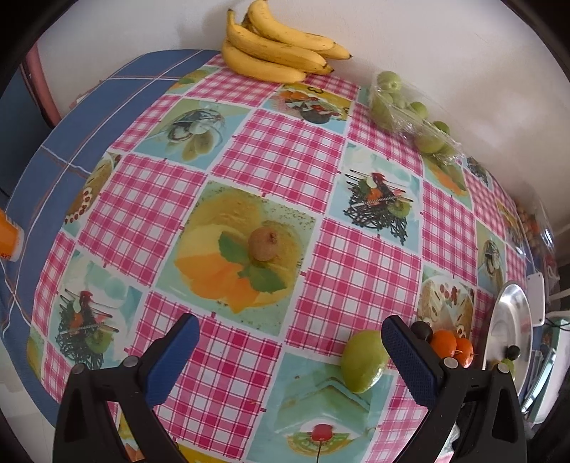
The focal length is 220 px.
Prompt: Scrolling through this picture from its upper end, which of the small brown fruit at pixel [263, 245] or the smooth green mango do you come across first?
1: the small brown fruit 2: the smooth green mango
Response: 1: the small brown fruit

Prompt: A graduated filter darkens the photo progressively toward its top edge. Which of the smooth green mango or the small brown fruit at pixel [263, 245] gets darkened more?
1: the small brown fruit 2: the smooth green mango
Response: 1: the small brown fruit

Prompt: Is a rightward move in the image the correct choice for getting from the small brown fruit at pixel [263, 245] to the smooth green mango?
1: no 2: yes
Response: 2: yes

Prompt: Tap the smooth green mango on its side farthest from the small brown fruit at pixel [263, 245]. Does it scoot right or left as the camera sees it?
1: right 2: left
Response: 2: left

